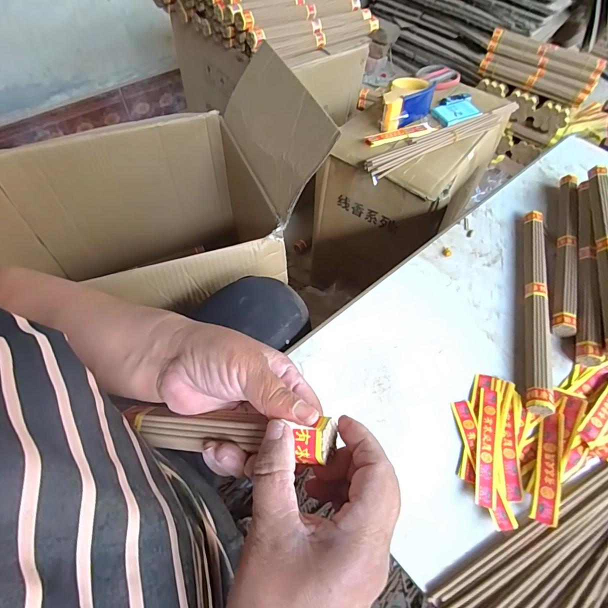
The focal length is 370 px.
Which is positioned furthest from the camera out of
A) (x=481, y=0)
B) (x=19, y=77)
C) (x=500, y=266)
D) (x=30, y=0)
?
(x=481, y=0)

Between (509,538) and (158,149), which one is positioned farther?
(158,149)

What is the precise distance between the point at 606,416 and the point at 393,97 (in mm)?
630

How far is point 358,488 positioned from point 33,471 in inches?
5.57

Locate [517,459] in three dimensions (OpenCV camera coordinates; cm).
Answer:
(21.9, 16.0, 37.6)

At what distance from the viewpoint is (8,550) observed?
14.3 cm

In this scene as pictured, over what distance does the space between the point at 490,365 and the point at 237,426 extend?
0.341 meters

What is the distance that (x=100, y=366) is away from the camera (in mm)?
249

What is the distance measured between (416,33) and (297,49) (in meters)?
1.074

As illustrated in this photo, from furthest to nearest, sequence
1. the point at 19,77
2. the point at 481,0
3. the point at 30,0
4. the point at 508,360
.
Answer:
the point at 481,0, the point at 19,77, the point at 30,0, the point at 508,360

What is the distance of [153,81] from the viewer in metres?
1.247

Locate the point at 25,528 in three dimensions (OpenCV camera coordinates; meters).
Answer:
(-0.114, 0.091, 0.150)

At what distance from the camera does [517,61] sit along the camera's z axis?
108.5 centimetres

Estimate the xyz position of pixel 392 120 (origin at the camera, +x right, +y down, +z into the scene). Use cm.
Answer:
(17.4, -35.9, 71.9)

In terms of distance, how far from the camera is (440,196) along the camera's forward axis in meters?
0.662

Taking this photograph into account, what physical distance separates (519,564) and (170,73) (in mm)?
1538

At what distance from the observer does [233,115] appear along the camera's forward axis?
2.185 ft

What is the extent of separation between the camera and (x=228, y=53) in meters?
0.825

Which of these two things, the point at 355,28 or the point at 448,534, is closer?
the point at 448,534

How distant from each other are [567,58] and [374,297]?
1092 mm

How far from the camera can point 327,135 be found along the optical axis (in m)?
0.487

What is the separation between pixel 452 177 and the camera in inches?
27.15
